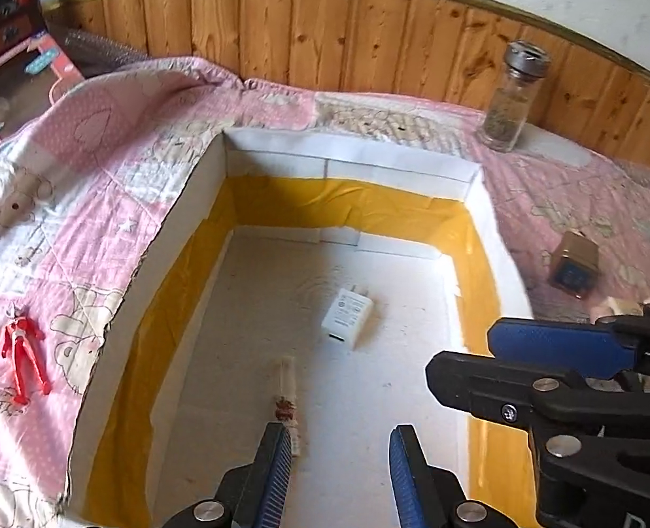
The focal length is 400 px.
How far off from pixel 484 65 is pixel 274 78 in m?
0.36

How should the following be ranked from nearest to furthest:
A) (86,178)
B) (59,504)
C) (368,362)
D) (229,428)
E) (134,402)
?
1. (59,504)
2. (134,402)
3. (229,428)
4. (368,362)
5. (86,178)

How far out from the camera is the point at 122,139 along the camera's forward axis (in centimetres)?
53.9

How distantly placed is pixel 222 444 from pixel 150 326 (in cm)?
10.2

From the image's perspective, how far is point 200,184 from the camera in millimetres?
293

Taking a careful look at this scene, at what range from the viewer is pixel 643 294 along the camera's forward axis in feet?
1.34

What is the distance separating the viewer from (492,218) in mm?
277

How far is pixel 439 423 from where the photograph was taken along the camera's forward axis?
0.28 meters

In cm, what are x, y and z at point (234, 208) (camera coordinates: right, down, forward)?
(-8.8, -5.5, 38.4)

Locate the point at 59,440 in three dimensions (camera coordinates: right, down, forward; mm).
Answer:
(-213, 128, 244)

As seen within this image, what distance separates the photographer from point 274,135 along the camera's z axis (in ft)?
1.06

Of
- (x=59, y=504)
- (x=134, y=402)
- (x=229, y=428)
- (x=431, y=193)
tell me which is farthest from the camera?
(x=431, y=193)

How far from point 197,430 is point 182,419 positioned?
1.5cm

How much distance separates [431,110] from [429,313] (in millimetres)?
431

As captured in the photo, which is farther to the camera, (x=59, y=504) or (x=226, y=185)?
(x=226, y=185)

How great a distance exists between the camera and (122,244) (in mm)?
392

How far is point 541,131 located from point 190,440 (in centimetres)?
72.0

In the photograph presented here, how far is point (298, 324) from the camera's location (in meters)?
0.34

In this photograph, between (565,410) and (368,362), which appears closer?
(565,410)

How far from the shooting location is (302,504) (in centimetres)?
23.5

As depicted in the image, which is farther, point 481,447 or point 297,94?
point 297,94

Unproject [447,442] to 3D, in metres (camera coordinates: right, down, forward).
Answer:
(0.093, 0.133, 0.272)

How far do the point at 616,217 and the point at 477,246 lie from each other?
0.41m
